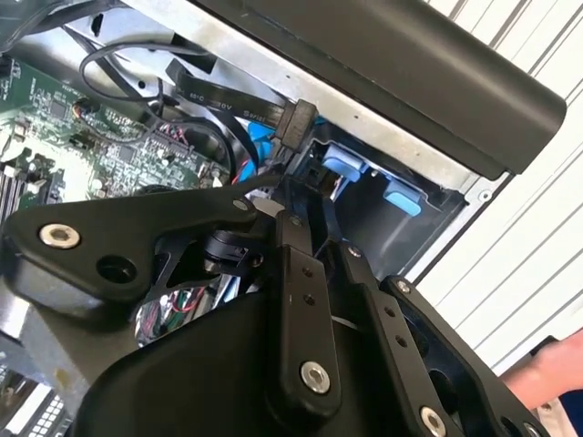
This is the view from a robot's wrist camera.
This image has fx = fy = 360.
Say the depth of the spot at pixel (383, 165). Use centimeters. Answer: 15.2
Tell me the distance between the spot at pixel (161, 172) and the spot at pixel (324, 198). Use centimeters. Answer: 19.6
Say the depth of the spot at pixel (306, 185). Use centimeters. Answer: 15.9
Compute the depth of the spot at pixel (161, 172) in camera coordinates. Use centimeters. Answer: 30.5
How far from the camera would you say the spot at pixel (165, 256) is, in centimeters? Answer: 9.2
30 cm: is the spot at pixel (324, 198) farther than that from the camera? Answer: No
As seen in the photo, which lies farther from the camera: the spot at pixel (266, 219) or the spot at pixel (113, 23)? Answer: spot at pixel (113, 23)
